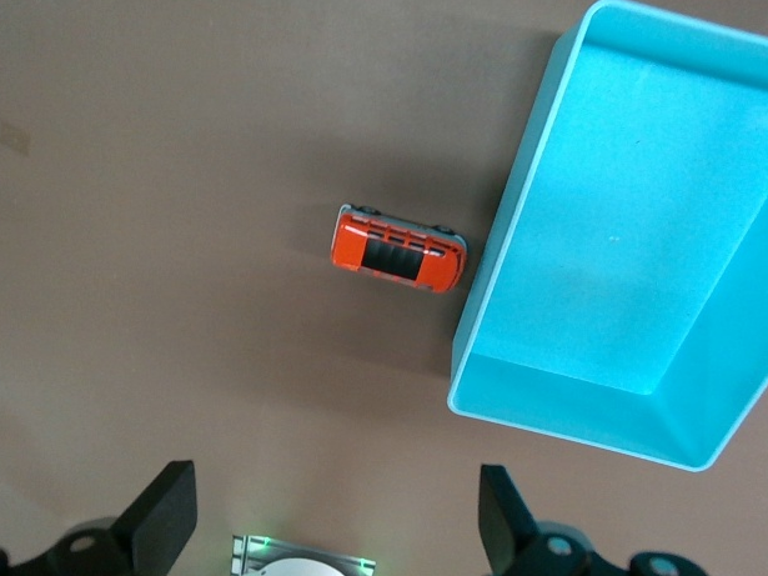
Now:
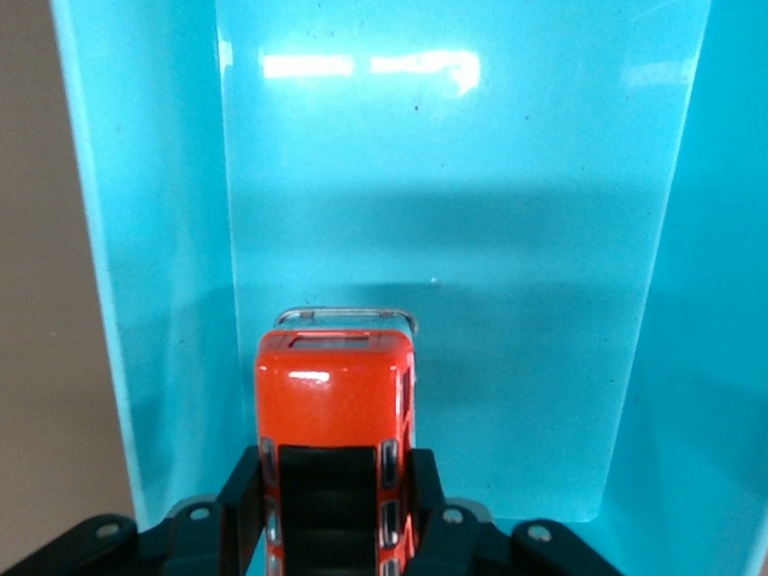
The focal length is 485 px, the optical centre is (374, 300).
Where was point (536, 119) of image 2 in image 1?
[701, 161]
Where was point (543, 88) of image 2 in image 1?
[712, 145]
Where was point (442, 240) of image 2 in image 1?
[627, 215]
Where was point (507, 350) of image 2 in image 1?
[638, 284]
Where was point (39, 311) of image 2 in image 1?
[376, 203]
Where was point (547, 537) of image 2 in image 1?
on the gripper
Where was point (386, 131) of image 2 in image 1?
[620, 149]
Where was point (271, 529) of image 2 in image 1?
moved
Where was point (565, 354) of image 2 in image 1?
[669, 293]
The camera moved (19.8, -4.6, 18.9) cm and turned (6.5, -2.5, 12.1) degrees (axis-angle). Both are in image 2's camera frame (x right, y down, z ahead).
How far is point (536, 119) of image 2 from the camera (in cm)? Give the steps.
Same point in image 1: (701, 161)
Lens distortion: small
Corrected for the turn = (701, 161) rotated by (-6.5, 2.5, -12.1) degrees = (690, 149)
Disparity in x = 690 - 536 = 154 px
Pixels from centre = 690 - 374 = 316 px
Depth = (focal length * move right - pixels from centre * move ahead) / disparity = (485 * 19.8 - 316 * 18.9) / 154 = (9603 - 5972.4) / 154 = 3630.6 / 154 = 23.6 cm
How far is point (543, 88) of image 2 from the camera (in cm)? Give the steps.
Same point in image 1: (712, 145)
Lens distortion: small
Corrected for the turn = (712, 145) rotated by (-6.5, 2.5, -12.1) degrees = (696, 132)
Disparity in x = 696 - 543 = 153 px
Pixels from centre = 696 - 374 = 322 px
Depth = (focal length * move right - pixels from centre * move ahead) / disparity = (485 * 19.8 - 322 * 18.9) / 153 = (9603 - 6085.8) / 153 = 3517.2 / 153 = 23.0 cm
